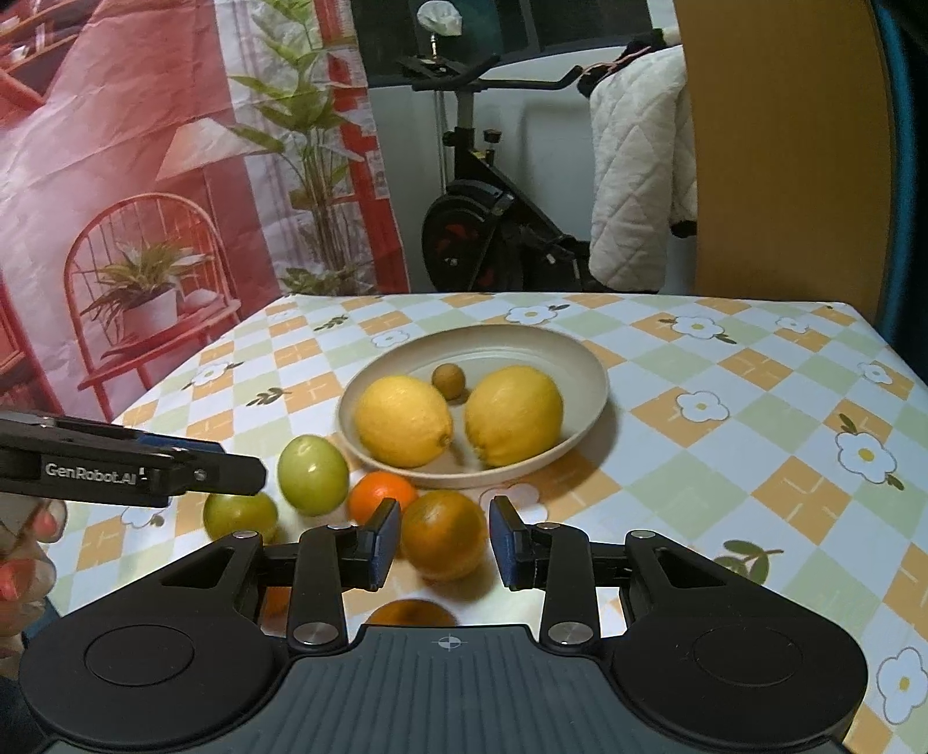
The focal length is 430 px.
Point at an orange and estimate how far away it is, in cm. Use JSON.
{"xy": [442, 535], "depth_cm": 19.2}
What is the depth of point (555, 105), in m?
1.13
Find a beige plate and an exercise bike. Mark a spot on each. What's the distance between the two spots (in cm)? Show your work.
Beige plate: pixel (481, 349), depth ≈ 38.3 cm
Exercise bike: pixel (488, 239), depth ≈ 124.1 cm
Difference in the image plane ≈ 46.2 cm
Depth difference = 124.1 − 38.3 = 85.8 cm
Total distance = √(difference in the image plane² + depth difference²) = √(46.2² + 85.8²) = 97.4 cm
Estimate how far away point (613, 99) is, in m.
0.65
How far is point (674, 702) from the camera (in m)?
0.04
